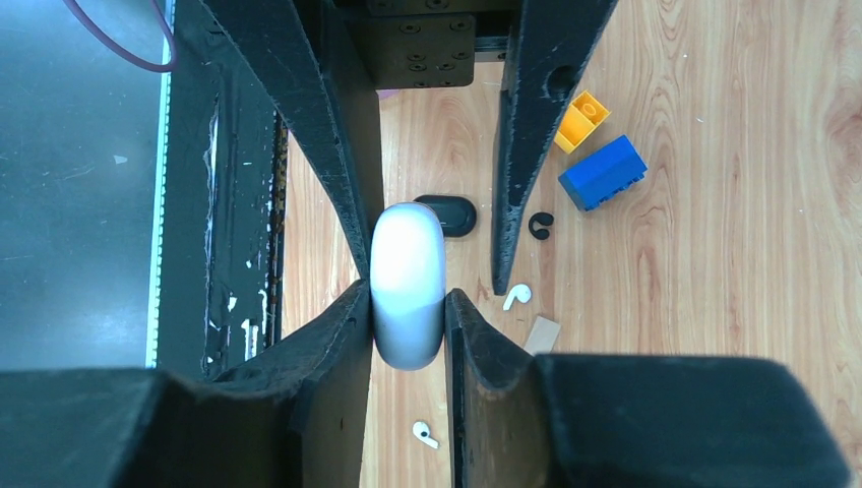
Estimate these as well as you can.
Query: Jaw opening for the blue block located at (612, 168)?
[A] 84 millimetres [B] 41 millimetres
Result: [B]
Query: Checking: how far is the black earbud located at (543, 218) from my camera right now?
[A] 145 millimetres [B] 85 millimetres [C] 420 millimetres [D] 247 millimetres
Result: [C]
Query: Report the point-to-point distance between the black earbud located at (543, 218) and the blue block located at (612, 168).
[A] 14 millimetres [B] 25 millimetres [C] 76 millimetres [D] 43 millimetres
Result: [C]
